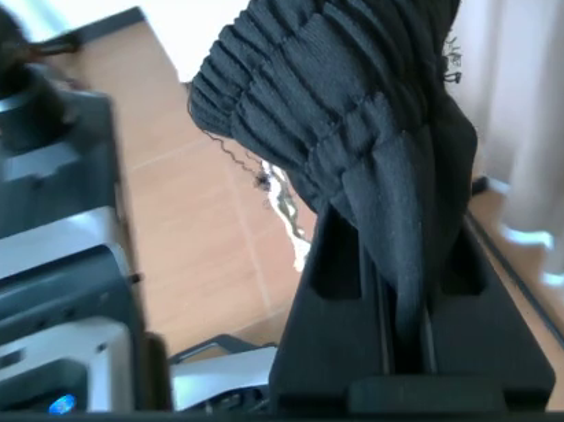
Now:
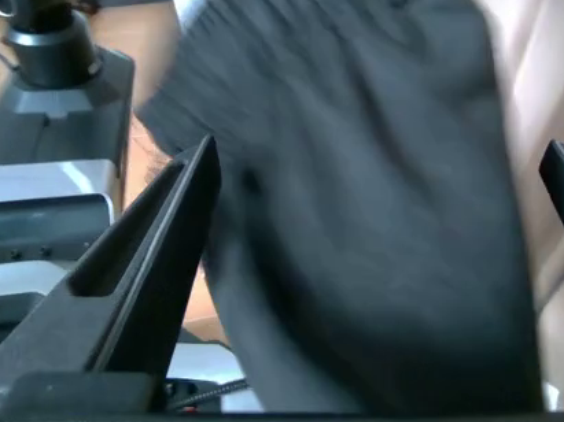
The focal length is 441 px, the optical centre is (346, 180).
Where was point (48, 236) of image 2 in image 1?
[66, 297]
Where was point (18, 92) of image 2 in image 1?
[5, 160]
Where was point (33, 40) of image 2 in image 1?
[3, 105]
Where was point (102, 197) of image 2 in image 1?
[105, 247]
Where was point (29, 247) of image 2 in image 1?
[51, 312]
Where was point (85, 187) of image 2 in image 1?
[88, 240]
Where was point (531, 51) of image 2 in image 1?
out of view
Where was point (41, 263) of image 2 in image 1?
[67, 326]
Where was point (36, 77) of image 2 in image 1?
[17, 141]
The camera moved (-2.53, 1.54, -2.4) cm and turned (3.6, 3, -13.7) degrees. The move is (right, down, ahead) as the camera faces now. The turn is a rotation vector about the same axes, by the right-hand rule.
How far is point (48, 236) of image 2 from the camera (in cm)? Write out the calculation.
In image 1: (66, 297)
Lens distortion: small
Corrected for the turn = (66, 297) rotated by (-3.6, -3, 13.7) degrees = (4, 255)
Disparity in x = 4 - 48 = -44 px
Pixels from centre = 4 - 346 = -342 px
Depth = (focal length × move right - pixels from centre × move ahead) / disparity = (441 × (-2.53) - (-342) × (-2.4)) / (-44) = (-1115.73 - 820.8) / (-44) = -1936.53 / (-44) = 44.0 cm
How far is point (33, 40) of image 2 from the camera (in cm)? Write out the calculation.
In image 1: (3, 105)
Lens distortion: too large to triangulate
Estimated depth ≈ 49.3 cm
